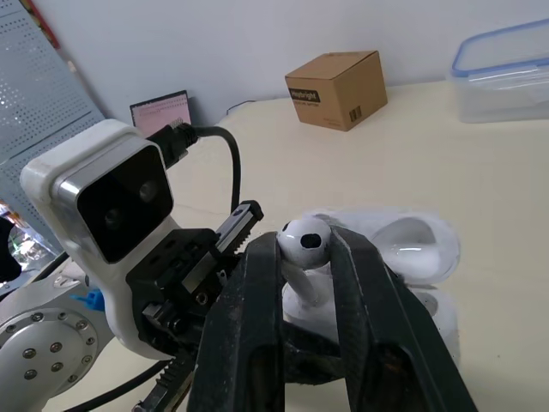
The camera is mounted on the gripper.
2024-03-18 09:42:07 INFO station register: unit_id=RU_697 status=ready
nearer the camera? pixel (64, 355) or the point @ (303, 238) Answer: point @ (303, 238)
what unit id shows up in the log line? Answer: it's RU_697
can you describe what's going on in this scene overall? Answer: a robot gripper with black fingers is working over a pale tabletop, with a white case just below it. a small cardboard box and a clear plastic tub with a blue rim sit further back near the wall. there's also a white and black camera unit with cables on the left, and a perforated metal panel in the upper left.
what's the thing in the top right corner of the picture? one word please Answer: container
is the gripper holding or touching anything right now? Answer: yeah, it has a small white earbud between its two black fingers.
